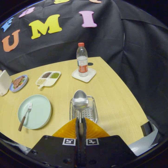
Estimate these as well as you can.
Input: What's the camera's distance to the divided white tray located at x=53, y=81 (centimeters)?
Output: 44.5
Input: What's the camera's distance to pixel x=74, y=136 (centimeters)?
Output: 7.1
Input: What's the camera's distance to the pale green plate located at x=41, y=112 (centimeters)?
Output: 27.9
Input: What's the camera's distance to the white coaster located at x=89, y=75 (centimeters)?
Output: 46.4
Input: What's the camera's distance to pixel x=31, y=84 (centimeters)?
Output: 46.3
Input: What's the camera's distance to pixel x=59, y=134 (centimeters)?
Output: 7.3
